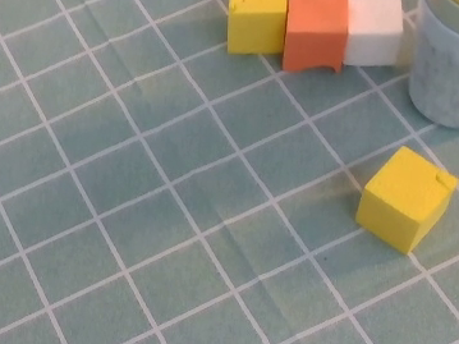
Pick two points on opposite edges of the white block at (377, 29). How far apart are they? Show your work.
Real size ≈ 3.1 cm
Edge pixels: (350, 28), (402, 31)
Size in pixels = √((402 - 350)² + (31 - 28)²) = 52 px
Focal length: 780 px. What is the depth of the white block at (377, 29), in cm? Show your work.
Distance = focal length · real size / size in pixels = 780 · 3.1 / 52 = 46.5 cm
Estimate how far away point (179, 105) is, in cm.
49.6
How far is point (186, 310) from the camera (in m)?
0.43
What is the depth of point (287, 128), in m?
0.48
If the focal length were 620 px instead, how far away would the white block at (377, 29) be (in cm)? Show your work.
Distance = focal length · real size / size in pixels = 620 · 3.1 / 52 = 37.0 cm
